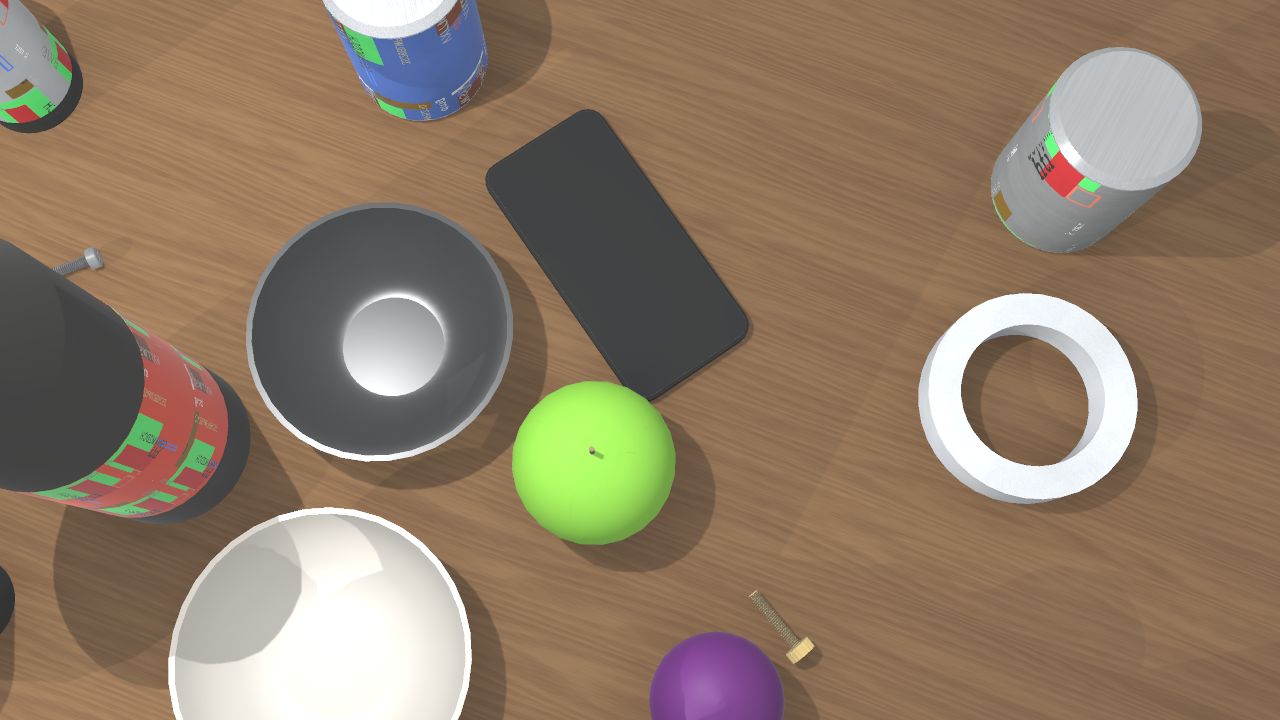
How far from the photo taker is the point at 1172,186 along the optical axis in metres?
0.722

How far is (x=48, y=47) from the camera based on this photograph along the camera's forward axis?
0.685 meters

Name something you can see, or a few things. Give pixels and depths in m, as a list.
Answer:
- bowl (379, 331): 0.695 m
- bolt (779, 625): 0.660 m

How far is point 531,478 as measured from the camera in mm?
619

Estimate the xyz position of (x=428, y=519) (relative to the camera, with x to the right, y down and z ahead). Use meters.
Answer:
(-0.112, 0.085, 0.678)

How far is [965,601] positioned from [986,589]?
0.013 meters

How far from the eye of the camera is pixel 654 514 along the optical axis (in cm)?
63.5

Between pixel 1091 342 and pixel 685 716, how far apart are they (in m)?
0.292

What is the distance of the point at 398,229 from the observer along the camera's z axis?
2.239 feet

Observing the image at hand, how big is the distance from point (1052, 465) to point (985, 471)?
3.5 centimetres

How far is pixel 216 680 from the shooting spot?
2.101 feet

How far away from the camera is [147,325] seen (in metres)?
0.699

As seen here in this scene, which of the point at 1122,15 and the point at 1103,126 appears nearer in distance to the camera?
the point at 1103,126

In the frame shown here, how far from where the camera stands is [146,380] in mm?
537

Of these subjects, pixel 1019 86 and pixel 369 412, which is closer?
pixel 369 412

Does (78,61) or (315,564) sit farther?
(78,61)

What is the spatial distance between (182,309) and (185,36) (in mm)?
163

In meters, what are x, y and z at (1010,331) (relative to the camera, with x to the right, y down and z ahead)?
(0.201, -0.015, 0.693)
